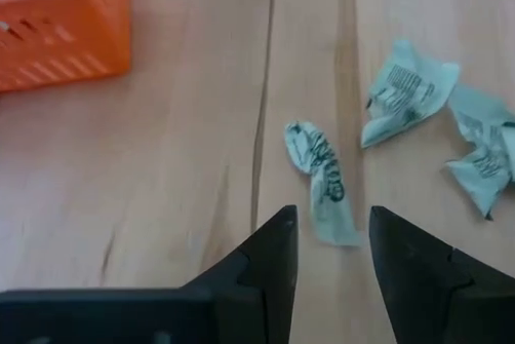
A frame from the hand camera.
7 cm forward along the gripper axis — would that still leave it short of the pale green packet located at (x=411, y=87)? Yes or no?
Answer: no
How far in front of the tool tip does the basket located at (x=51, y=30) sit along the tool axis, ignoring sideways offset?
Answer: 3.0 cm
Looking at the image, how far left or right of the fingertips is the basket?
Answer: 10.1 cm to the left
what in-plane offset gets the end effector aligned with the pale green packet located at (x=411, y=87) in the wrist cam view
Answer: 3.8 cm to the right / 3.6 cm up
In the wrist cam, what up/down offset separates the end effector's pointing axis from the basket?
Answer: 6.0 cm up
